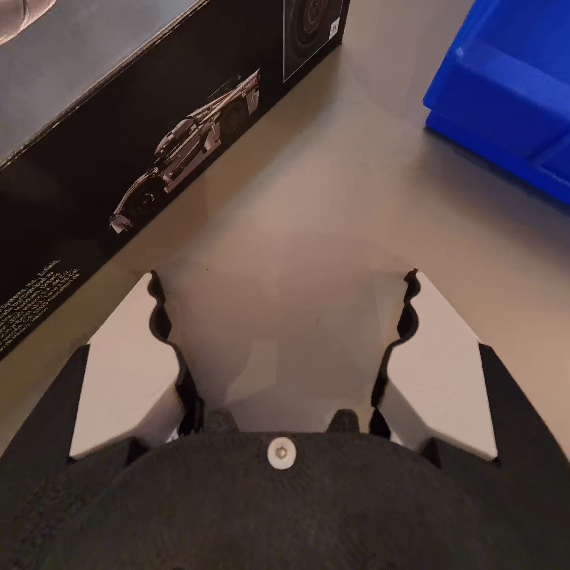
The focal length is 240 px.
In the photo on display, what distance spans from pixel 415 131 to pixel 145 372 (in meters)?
0.20

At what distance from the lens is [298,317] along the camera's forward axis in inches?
5.49

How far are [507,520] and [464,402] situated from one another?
0.078 feet

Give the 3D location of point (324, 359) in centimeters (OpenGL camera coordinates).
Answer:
(2.3, -4.2, -13.5)

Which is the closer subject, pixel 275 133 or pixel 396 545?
pixel 396 545

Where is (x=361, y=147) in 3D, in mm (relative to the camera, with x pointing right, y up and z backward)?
(50, 89, -158)

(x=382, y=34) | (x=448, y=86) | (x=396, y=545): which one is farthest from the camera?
(x=382, y=34)

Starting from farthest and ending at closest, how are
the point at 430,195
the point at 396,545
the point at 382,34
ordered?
1. the point at 382,34
2. the point at 430,195
3. the point at 396,545

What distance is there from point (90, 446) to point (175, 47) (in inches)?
5.24

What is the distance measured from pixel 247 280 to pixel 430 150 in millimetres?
144

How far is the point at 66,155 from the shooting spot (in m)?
0.09

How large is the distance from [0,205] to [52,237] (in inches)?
0.93

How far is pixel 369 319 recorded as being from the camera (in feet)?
0.46

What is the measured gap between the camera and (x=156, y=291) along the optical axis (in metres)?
0.11

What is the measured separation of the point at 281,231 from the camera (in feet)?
0.49

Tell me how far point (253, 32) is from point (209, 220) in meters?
0.09

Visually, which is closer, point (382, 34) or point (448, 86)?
point (448, 86)

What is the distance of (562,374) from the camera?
0.435ft

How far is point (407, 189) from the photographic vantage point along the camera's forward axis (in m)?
0.15

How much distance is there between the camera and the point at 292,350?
0.14m

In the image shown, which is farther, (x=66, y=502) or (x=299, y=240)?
(x=299, y=240)

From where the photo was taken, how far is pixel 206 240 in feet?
0.48

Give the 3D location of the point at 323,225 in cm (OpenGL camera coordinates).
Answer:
(2.4, 3.6, -14.9)
